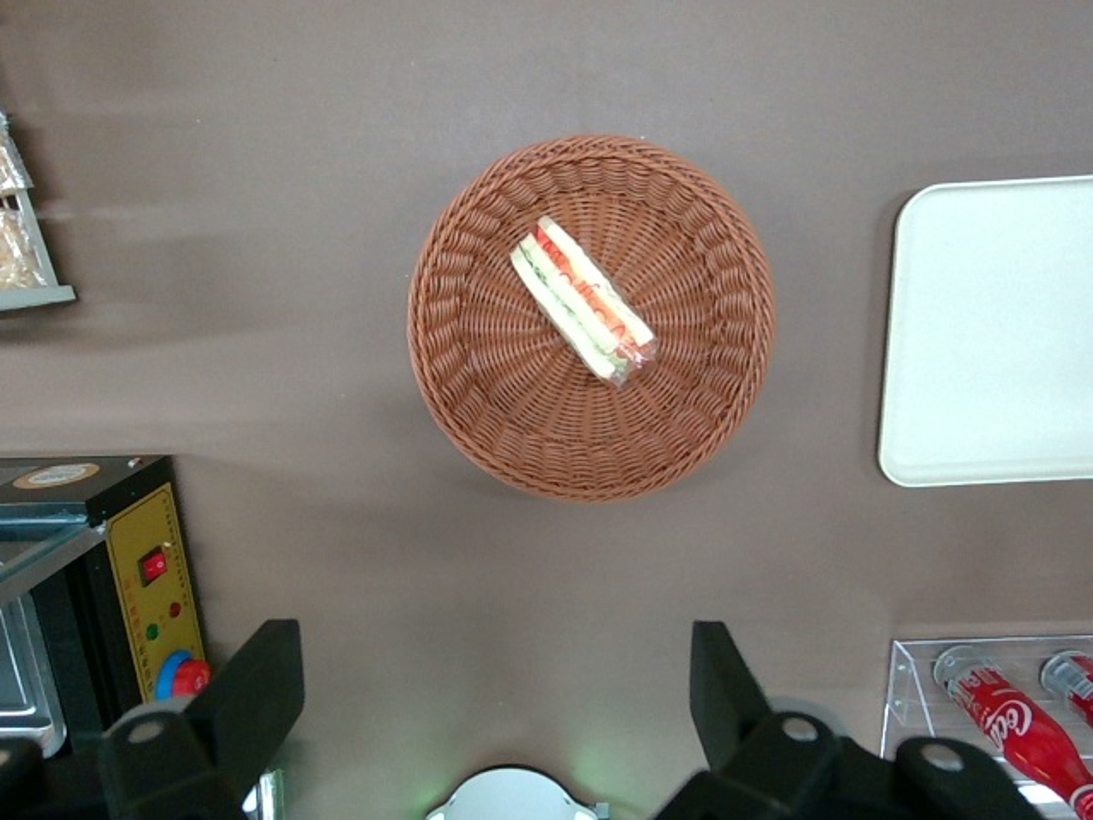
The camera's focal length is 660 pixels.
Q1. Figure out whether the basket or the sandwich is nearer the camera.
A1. sandwich

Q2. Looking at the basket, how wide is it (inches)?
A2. 11.5

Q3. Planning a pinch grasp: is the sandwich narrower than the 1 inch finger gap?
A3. No

